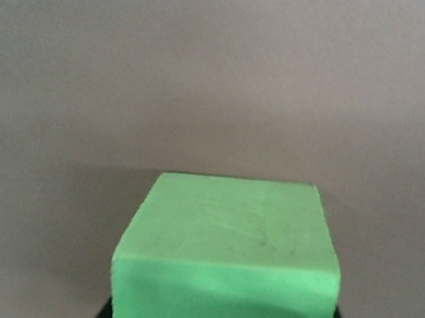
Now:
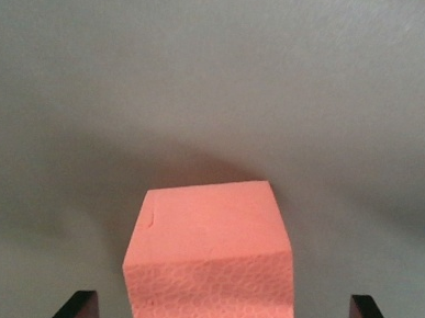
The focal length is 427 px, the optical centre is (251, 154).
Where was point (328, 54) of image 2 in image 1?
out of view
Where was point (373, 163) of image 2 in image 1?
out of view
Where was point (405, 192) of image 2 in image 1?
out of view
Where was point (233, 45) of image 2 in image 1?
out of view
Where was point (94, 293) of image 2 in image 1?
on the gripper
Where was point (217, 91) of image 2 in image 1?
out of view
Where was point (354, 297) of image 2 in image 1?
on the gripper
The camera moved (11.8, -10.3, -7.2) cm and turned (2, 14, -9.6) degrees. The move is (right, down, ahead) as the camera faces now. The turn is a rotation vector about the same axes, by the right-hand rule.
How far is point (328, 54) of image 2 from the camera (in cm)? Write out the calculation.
In image 1: out of view, so can't triangulate
Estimated depth ≈ 18.5 cm
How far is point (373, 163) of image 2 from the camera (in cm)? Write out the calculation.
In image 1: out of view, so can't triangulate
Estimated depth ≈ 20.6 cm
